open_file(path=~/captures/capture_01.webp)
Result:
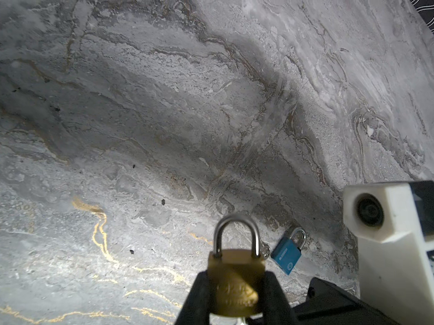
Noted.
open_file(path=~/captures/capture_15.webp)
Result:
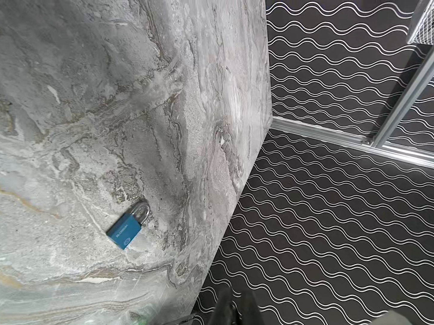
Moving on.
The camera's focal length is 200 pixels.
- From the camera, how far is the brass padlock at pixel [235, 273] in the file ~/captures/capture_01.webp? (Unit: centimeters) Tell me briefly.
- Approximately 8.3 cm.
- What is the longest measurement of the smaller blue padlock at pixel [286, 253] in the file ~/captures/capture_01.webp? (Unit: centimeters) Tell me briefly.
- 6.4 cm.
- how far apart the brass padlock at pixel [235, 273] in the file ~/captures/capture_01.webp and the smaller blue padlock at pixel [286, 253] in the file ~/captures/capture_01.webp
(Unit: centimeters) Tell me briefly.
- Approximately 21.8 cm.
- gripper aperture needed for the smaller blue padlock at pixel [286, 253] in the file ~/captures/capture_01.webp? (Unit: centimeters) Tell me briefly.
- About 3.7 cm.
